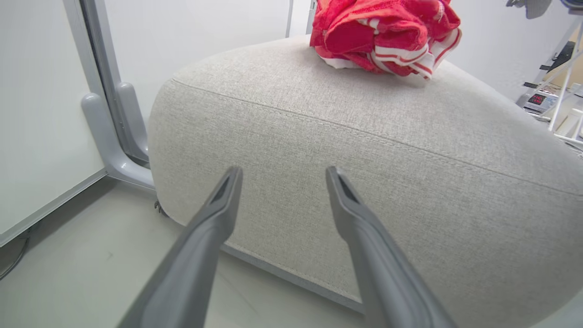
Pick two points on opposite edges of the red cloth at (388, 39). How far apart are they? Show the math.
True span ≈ 17.0 cm
Edges: (310, 39), (459, 39)
Span in the image = 459 - 310 = 149 px
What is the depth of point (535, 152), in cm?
19.9
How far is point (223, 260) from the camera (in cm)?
42.8
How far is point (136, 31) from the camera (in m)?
0.46
